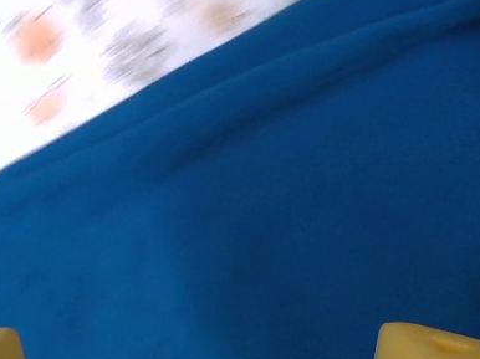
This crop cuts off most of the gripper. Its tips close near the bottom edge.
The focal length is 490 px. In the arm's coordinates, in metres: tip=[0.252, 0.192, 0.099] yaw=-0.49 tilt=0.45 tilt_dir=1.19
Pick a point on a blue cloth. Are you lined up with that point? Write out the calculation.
Blue cloth: pixel (197, 263)
Going straight down, the gripper lands at: (208, 265)
Offset right in the picture ≈ -0.004 m
Offset up in the picture ≈ 0.001 m
Picture right, in the arm's axes = (cos(yaw), sin(yaw)) = (cos(-0.49), sin(-0.49)) = (0.882, -0.471)
Picture up, in the arm's axes = (-sin(yaw), cos(yaw)) = (0.471, 0.882)
Move = offset right × picture right + offset up × picture up = -0.004 × (0.882, -0.471) + 0.001 × (0.471, 0.882) = (-0.003, 0.003) m
Target = tip + move = (0.252, 0.192) + (-0.003, 0.003) = (0.249, 0.195) m
Length of the move = √((-0.003)² + 0.003²) = 0.004 m
Lined up (within 0.02 m)? 0.004 < 0.02, so yes
